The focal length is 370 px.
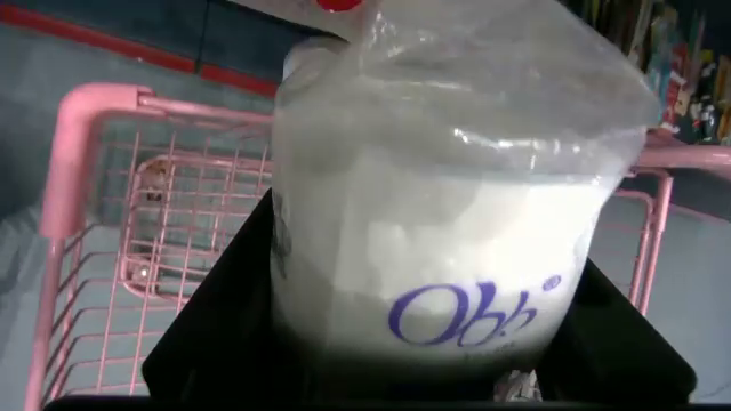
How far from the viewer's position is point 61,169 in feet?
0.600
